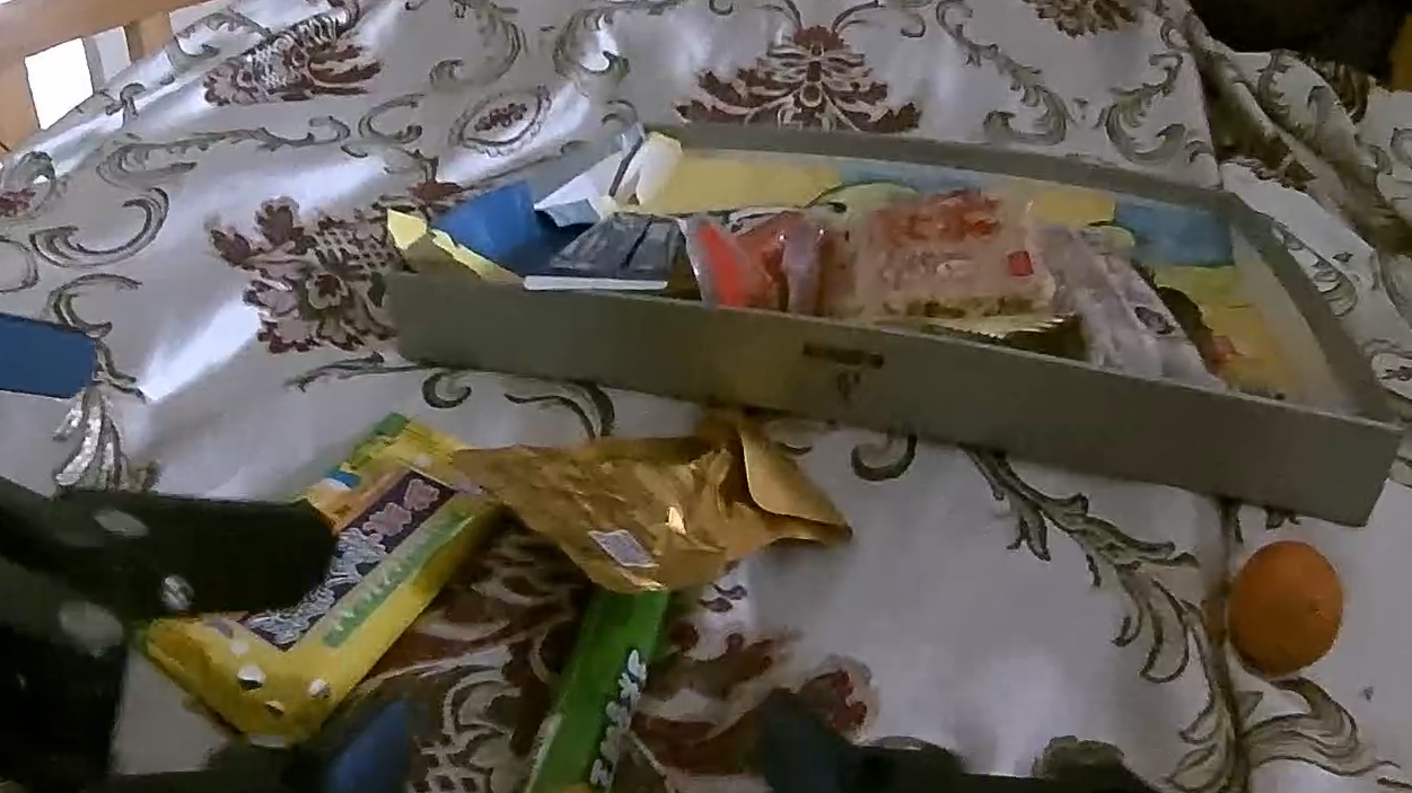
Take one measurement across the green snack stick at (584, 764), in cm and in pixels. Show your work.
Real size ≈ 1.7 cm
Edges: (535, 745), (613, 776)
Size in pixels = √((613 - 535)² + (776 - 745)²) = 84 px
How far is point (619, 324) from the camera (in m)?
0.259
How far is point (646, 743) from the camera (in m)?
0.178
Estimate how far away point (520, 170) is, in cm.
45.8
